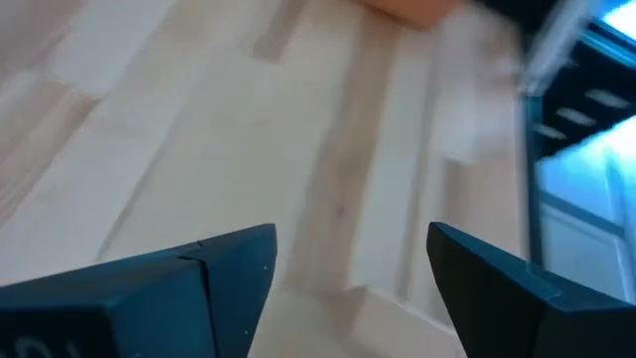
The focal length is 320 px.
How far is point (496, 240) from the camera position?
25.1 centimetres

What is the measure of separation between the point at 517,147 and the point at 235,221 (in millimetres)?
265

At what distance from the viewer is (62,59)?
7.83 inches

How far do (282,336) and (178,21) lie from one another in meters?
0.229

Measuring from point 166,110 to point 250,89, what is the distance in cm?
5.9

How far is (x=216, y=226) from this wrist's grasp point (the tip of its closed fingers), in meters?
0.108

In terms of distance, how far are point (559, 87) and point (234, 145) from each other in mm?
440

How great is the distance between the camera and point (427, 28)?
1.021 feet

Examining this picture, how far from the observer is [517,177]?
28.5cm

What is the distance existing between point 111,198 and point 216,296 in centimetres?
15.0

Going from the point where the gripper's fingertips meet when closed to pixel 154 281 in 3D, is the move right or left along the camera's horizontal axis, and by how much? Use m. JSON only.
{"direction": "left", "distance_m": 0.036}

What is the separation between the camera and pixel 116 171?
7.25 inches

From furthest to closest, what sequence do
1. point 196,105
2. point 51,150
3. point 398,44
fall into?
1. point 398,44
2. point 196,105
3. point 51,150

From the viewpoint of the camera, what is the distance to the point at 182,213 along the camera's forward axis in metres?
0.187

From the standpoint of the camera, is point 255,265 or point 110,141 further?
point 110,141

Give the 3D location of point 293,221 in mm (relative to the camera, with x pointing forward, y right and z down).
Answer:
(206, -18, 25)

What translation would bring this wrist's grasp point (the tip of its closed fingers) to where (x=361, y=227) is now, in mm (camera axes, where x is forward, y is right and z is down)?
(109, 17, 11)

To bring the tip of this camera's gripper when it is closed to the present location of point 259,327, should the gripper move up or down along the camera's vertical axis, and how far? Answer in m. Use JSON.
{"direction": "down", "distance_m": 0.061}

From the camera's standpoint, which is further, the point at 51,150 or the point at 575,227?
the point at 575,227

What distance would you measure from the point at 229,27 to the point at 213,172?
12.3cm

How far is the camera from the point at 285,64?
25.2 centimetres

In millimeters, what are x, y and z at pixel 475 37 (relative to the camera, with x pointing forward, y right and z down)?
(348, 168, -158)

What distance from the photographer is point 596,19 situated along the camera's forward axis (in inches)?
15.53

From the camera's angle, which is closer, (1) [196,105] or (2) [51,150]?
(2) [51,150]

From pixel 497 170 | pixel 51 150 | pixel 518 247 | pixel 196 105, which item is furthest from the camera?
pixel 497 170

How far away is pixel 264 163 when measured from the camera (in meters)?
0.215

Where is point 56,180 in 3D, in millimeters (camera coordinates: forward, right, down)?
(173, -144, -1)
